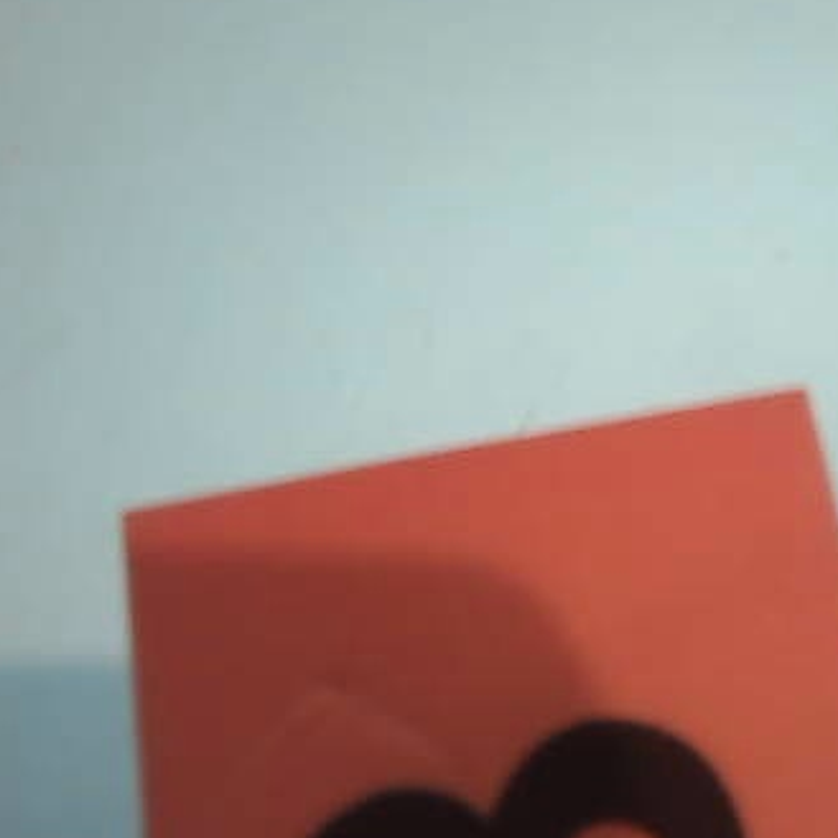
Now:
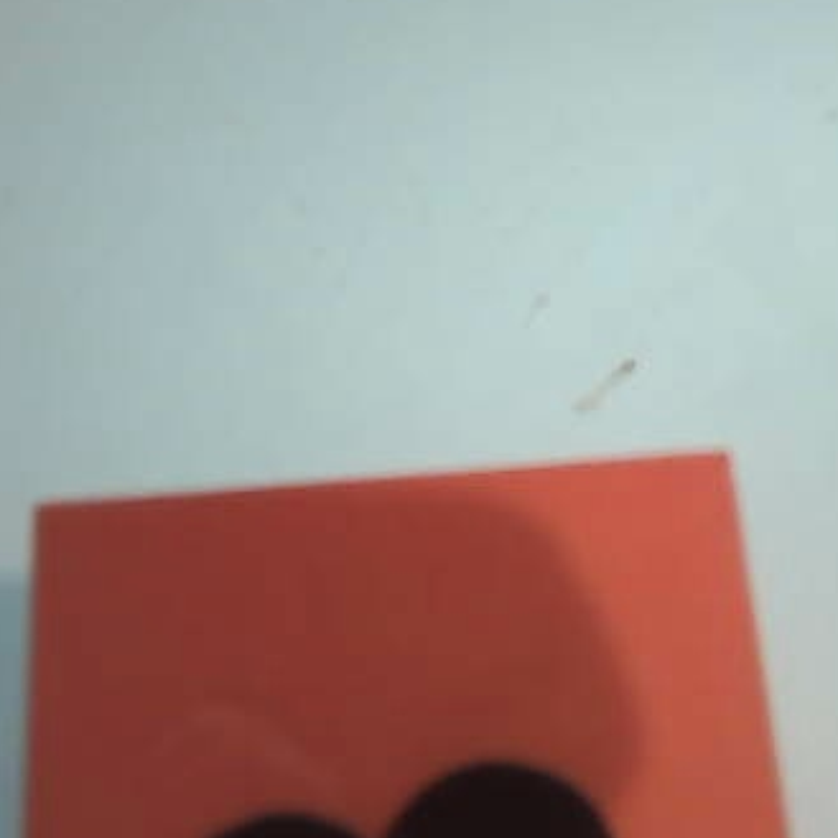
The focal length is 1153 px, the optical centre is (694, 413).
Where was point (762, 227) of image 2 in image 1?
[722, 345]
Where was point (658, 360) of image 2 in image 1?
hidden
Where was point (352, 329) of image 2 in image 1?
[366, 438]
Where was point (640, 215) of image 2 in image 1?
[616, 335]
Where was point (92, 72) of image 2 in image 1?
[142, 217]
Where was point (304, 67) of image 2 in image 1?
[325, 210]
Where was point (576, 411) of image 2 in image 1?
hidden
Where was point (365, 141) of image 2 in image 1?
[377, 273]
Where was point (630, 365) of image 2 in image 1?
hidden
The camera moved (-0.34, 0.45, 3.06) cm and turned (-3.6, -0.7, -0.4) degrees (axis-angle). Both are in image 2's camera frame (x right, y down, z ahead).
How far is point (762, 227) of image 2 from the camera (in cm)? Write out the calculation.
In image 1: (722, 345)
Lens distortion: small
Corrected for the turn = (722, 345) rotated by (3.6, 0.7, 0.4) degrees = (737, 272)
Shift in y = 272 − 227 = 45 px
Pixels from centre = 272 − 413 = -141 px
Depth = (focal length × move down − pixels from centre × move ahead) ÷ shift = (1153 × 0.45 − (-141) × 3.06) ÷ 45 = (518.85 − (-431.46)) ÷ 45 = 950.31 ÷ 45 = 21.1 cm
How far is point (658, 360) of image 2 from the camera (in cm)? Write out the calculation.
In image 1: hidden, so can't triangulate
Depth by eye ≈ 19.9 cm
